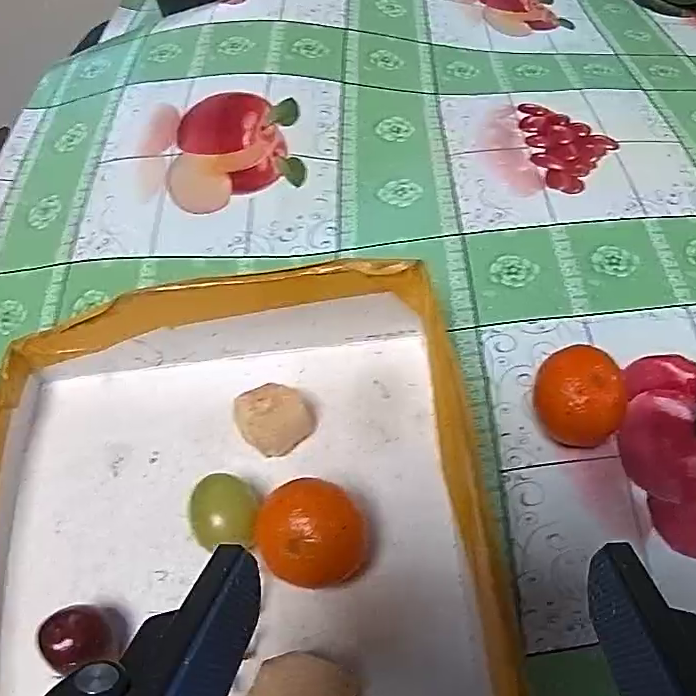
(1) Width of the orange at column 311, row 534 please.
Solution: Just about 0.035 meters.
